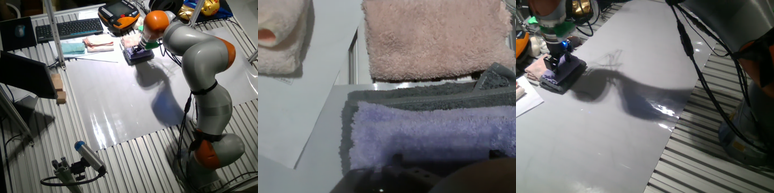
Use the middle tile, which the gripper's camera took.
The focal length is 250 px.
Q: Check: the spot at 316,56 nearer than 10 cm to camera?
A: No
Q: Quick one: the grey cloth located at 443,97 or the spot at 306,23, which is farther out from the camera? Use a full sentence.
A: In this photo, of the spot at 306,23 and the grey cloth located at 443,97, the more distant one is the spot at 306,23.
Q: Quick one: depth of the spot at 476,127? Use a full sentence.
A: The estimated depth of the spot at 476,127 from the camera is 0.185 m.
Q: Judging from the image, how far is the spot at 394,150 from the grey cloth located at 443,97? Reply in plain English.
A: Straight-line distance, the spot at 394,150 to the grey cloth located at 443,97: 0.079 m.
